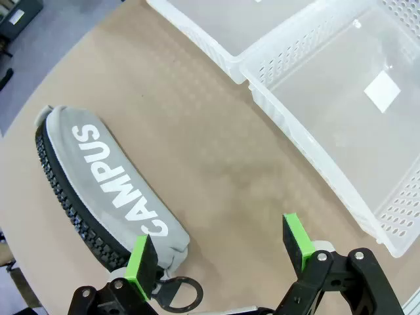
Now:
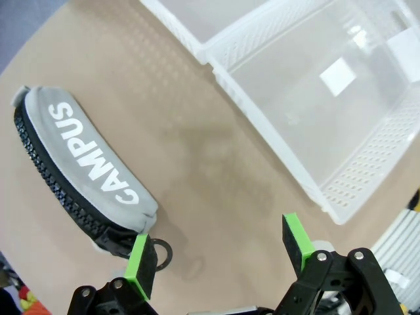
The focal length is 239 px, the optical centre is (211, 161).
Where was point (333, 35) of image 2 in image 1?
[372, 46]
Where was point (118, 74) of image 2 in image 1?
[148, 97]
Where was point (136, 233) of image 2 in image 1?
[162, 268]
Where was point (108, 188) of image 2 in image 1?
[133, 217]
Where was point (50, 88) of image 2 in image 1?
[75, 109]
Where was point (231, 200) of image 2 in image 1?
[274, 234]
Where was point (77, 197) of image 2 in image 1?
[94, 225]
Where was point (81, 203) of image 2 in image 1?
[98, 231]
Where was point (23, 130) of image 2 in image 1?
[42, 149]
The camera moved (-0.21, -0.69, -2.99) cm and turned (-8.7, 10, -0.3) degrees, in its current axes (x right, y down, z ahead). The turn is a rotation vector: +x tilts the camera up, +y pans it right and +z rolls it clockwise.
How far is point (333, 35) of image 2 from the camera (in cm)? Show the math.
In image 1: (372, 46)
Lens distortion: too large to triangulate
Depth by eye: about 27.0 cm
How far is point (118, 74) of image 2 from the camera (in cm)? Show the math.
In image 1: (148, 97)
Lens distortion: too large to triangulate
Depth by eye: about 26.7 cm
